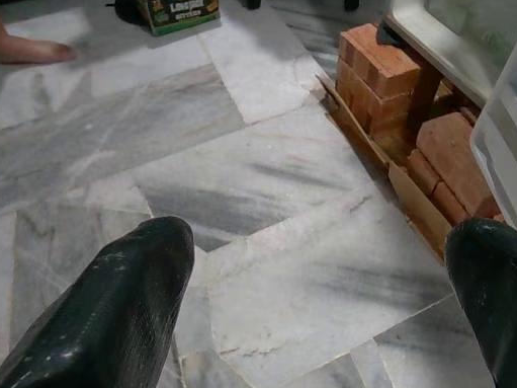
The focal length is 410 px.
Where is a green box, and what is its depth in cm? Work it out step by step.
Location: (175, 2)
Opposite edges: (139, 5), (218, 5)
Size in pixels = 218 − 139 = 79 px
Real size ≈ 22.9 cm
Depth = focal length × real size / size in pixels = 410 × 22.9 / 79 = 118.8 cm
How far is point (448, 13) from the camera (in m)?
0.862
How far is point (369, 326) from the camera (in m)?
0.768
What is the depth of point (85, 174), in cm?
97.0
